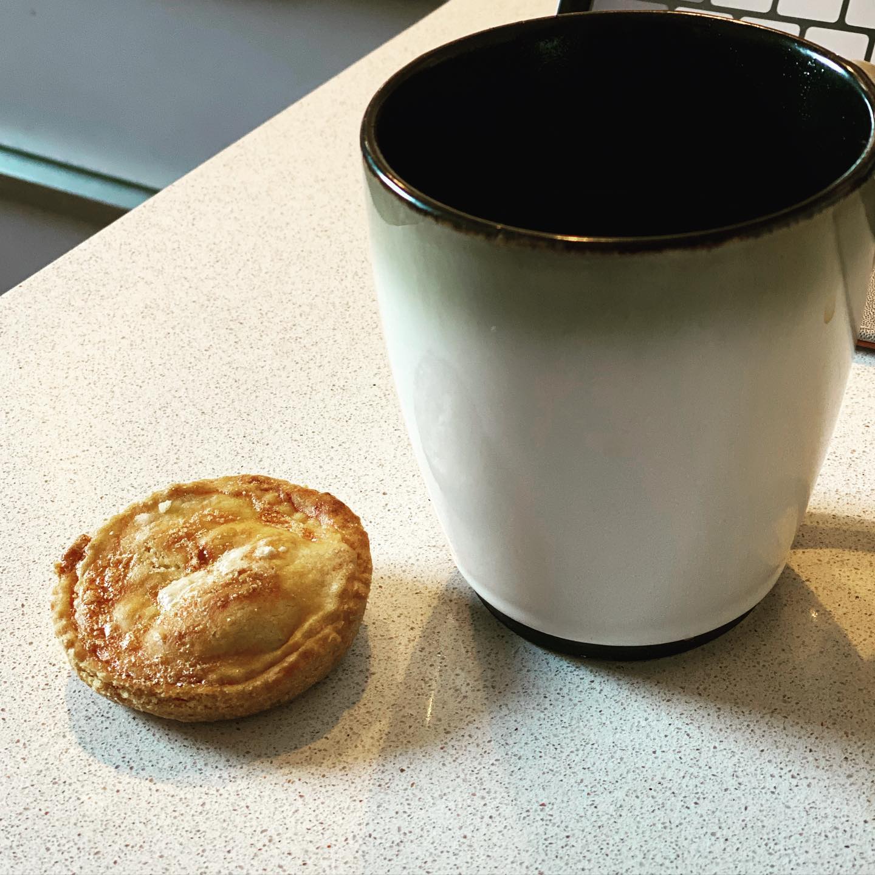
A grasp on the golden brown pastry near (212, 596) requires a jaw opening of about 6.0 cm.
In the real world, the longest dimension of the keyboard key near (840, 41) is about 1.8 cm.
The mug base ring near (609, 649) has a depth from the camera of 28.9 cm.
